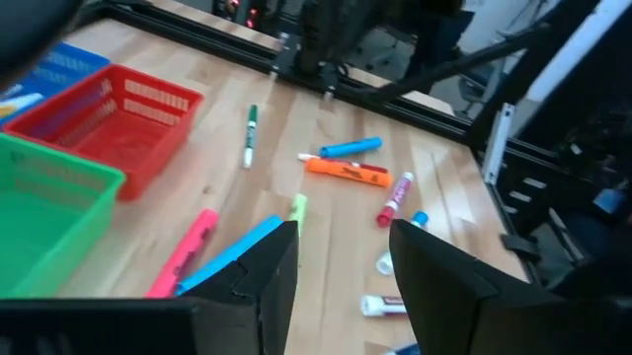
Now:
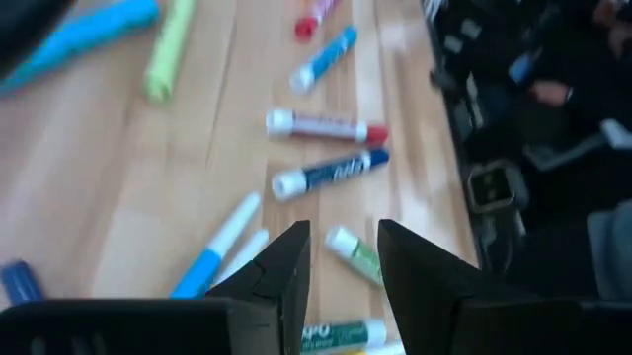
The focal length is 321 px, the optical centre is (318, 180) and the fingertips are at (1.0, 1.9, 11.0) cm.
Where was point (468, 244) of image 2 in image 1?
out of view
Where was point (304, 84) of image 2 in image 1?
[389, 266]
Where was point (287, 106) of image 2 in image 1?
[377, 291]
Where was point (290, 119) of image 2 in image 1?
[382, 304]
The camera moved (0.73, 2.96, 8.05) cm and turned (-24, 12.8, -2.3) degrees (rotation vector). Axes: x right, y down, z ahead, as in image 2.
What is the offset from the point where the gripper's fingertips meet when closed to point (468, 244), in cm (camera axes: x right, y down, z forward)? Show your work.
Same point in image 1: out of view, so can't triangulate
Estimated depth ≈ 32.6 cm
Right of the camera ≈ 15.4 cm
Down from the camera ≈ 6.5 cm
From the fingertips = (right, down, depth) − fingertips = (15.4, 6.5, 32.6) − (1.0, 1.9, 11.0) = (14.4, 4.6, 21.6) cm
Would closing now pinch that exact spot? no
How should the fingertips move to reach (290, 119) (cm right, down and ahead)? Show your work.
Same point in image 1: (382, 304)
Lens distortion: small
With the camera's turn undone = (382, 304) rotated by (24, -12.8, 2.3) degrees = (305, 163)
Parallax in y = 163 − 119 = 44 px
Pixels from centre = 163 − 180 = -17 px
Depth = (focal length × move down − pixels from centre × move ahead) / parallax = (321 × 2.96 − (-17) × 8.05) / 44 = (950.16 − (-136.85)) / 44 = 1087.01 / 44 = 24.7 cm
Right of the camera = (x − centre x) × depth / focal length = (290 − 318) × 24.7 / 321 = -2.2 cm
Down from the camera = (y − centre y) × depth / focal length = (119 − 180) × 24.7 / 321 = -4.7 cm
From the fingertips = (right, down, depth) − fingertips = (-2.2, -4.7, 24.7) − (1.0, 1.9, 11.0) = (-3.2, -6.6, 13.7) cm
Would closing now pinch that exact spot? no
